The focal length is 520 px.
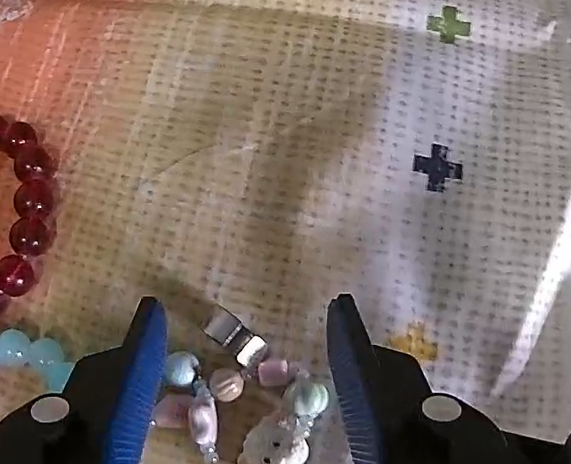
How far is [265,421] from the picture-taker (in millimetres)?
137

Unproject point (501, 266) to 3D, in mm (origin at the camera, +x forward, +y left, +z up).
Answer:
(149, -66, -11)

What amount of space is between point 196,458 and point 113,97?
0.410ft

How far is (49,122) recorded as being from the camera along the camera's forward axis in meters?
0.172

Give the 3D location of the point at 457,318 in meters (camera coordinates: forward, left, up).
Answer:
(0.146, -0.051, -0.026)

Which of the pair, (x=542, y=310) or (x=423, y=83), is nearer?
(x=542, y=310)

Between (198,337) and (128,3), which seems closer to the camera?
(198,337)

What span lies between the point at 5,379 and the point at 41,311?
2.6 cm

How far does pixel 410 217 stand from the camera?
15.6cm

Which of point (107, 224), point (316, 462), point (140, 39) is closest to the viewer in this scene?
point (316, 462)

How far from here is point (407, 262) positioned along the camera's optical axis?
15.2 centimetres

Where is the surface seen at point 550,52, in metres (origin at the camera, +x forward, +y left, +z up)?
(0.169, -0.102, 0.066)

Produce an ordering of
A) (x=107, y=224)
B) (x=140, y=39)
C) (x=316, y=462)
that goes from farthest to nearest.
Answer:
(x=140, y=39) > (x=107, y=224) > (x=316, y=462)

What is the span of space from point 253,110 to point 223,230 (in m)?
0.043

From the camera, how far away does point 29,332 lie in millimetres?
147

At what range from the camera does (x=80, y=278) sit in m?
0.154

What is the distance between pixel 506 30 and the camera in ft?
0.572

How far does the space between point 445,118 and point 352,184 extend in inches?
1.60

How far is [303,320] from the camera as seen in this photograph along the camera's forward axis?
0.148 meters

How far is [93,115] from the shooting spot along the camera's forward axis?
0.172 metres

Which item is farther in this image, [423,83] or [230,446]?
[423,83]

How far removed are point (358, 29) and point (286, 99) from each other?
4.0 cm

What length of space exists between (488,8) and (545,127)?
55mm
